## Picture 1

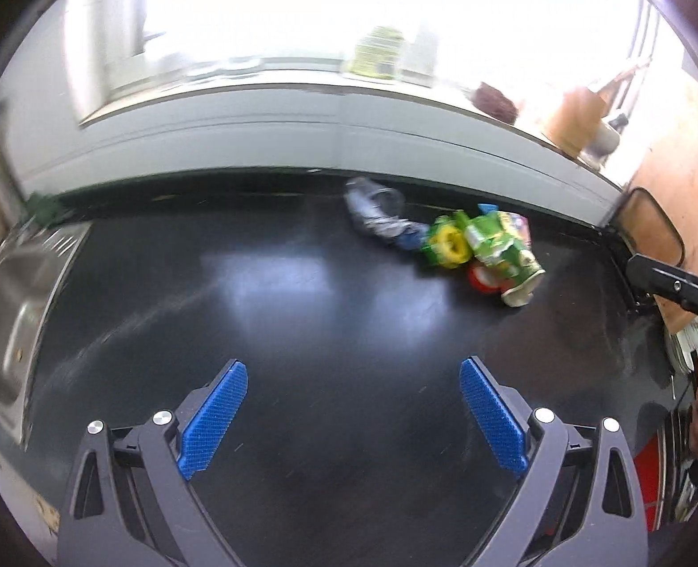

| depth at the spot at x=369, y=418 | 23.1 centimeters |
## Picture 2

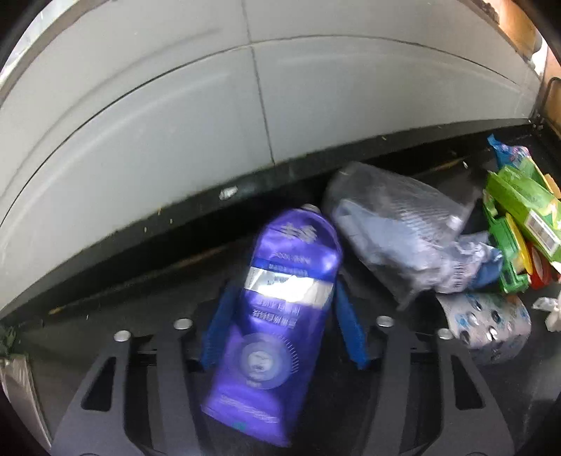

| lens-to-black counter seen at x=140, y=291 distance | 13.8 centimeters |
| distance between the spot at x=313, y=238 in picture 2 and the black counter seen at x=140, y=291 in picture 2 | 13.8 centimeters |
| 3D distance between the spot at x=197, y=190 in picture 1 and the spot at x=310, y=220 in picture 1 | 19.8 centimeters |
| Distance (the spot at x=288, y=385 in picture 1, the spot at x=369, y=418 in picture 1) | 8.1 centimeters |
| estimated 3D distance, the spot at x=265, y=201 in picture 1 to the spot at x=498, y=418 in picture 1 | 39.2 centimeters |
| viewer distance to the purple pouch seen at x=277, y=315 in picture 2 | 10.6 centimeters |
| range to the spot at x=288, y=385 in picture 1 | 23.9 centimeters |
